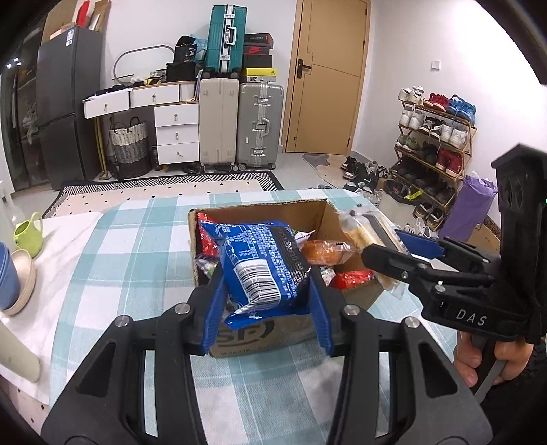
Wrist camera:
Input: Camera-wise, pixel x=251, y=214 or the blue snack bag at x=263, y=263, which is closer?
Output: blue snack bag at x=263, y=263
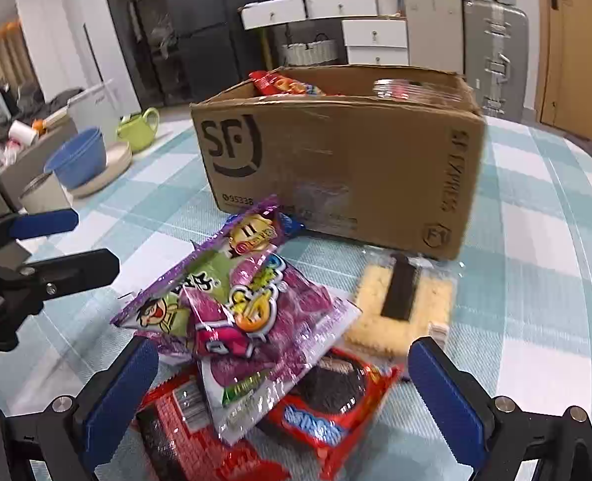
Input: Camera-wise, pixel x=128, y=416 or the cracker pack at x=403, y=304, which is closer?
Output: pixel x=128, y=416
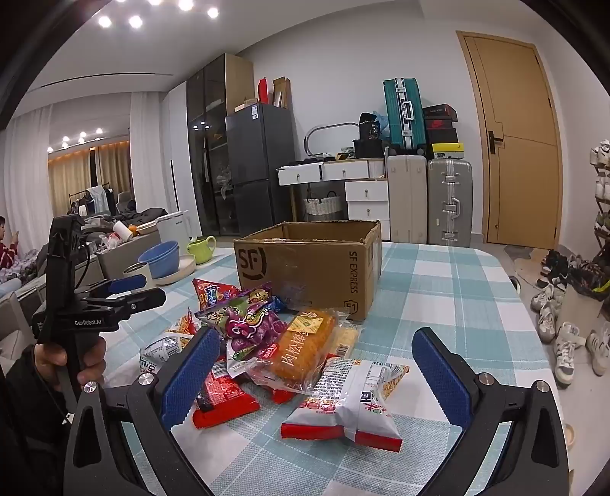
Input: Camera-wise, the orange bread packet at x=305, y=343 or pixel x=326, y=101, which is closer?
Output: orange bread packet at x=305, y=343
